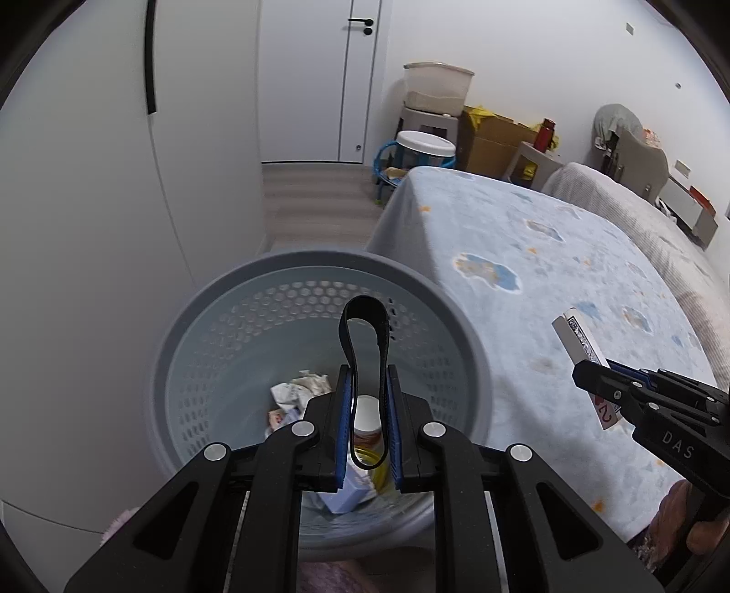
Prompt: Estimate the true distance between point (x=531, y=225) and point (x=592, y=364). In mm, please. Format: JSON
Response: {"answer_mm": 374}

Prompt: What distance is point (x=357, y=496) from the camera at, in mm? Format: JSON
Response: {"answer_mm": 251}

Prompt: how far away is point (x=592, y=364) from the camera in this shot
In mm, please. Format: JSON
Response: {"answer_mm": 131}

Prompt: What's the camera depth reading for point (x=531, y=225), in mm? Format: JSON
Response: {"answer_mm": 419}

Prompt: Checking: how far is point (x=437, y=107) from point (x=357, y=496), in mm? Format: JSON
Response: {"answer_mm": 1610}

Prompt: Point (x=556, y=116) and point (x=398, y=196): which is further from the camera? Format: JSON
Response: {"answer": "point (x=556, y=116)"}

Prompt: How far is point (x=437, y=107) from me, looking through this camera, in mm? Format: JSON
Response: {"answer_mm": 1163}

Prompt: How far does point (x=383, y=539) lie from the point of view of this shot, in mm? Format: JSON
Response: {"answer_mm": 112}

